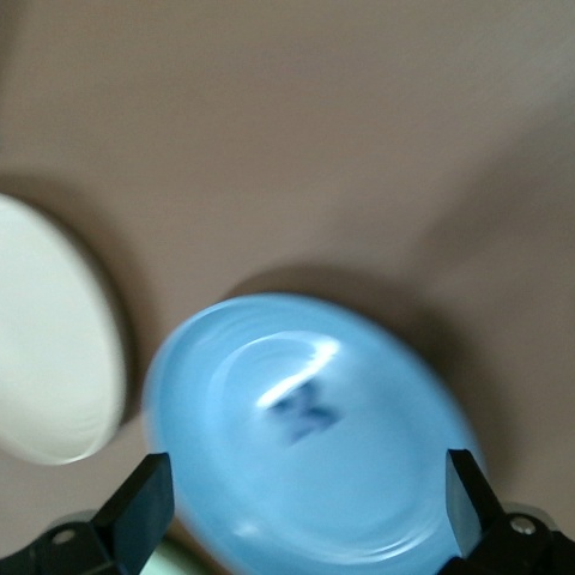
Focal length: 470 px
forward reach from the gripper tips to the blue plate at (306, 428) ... 4 inches.
